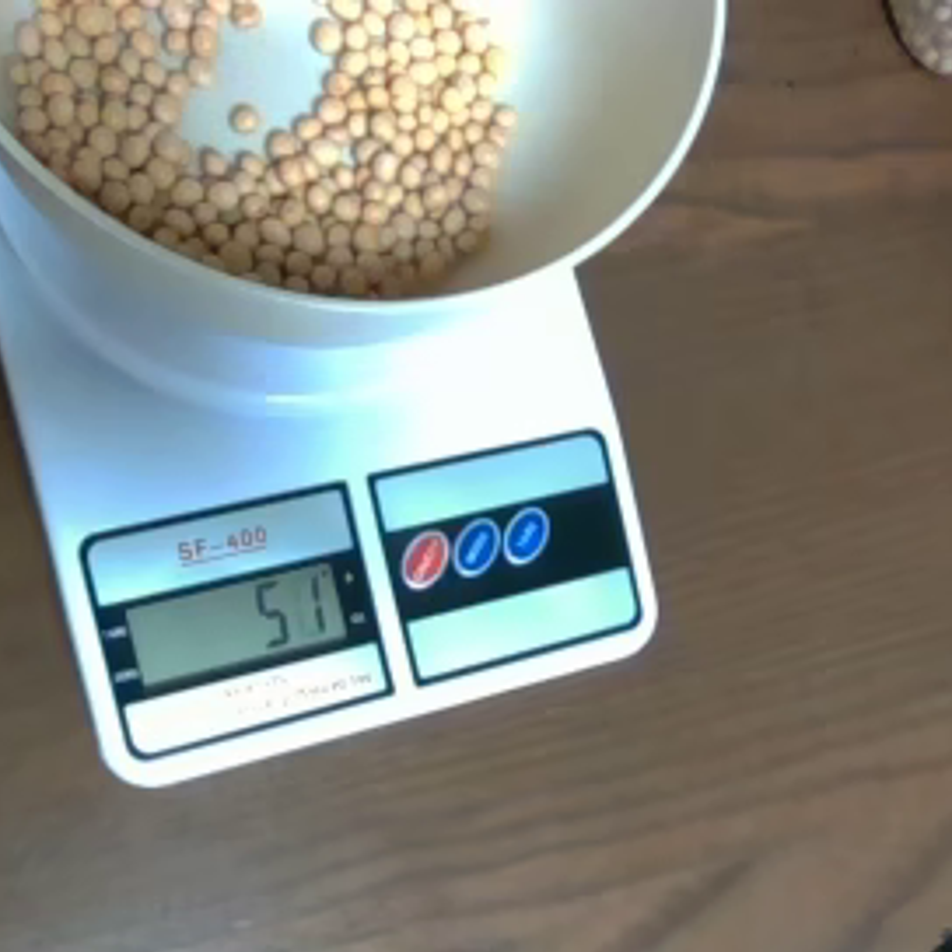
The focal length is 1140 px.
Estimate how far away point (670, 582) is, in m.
0.33
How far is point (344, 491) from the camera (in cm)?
28.6
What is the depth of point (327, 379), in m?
0.27
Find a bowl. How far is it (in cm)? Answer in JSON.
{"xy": [614, 57], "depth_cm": 25.5}
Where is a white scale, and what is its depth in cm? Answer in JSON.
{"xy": [351, 558], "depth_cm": 28.6}
